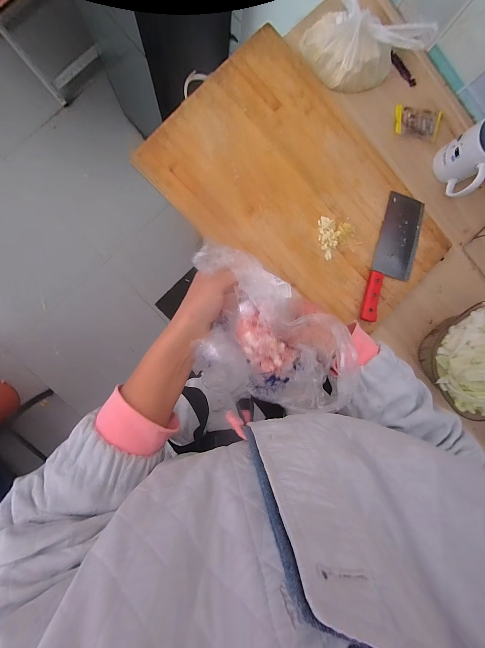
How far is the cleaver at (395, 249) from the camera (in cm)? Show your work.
Edge pixels: (405, 195), (373, 322)
Real size ≈ 26.1 cm
Apparent size = √((405 − 373)² + (322 − 195)²) = 131 px
Focal length ≈ 250 px
Depth = focal length × real size ÷ apparent size = 250 × 26.1 ÷ 131 = 49.8 cm
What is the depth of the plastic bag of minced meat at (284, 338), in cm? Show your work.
Edge pixels: (227, 247), (228, 410)
Real size ≈ 17.5 cm
Apparent size = √((228 − 227)² + (410 − 247)²) = 163 px
Depth = focal length × real size ÷ apparent size = 250 × 17.5 ÷ 163 = 26.8 cm
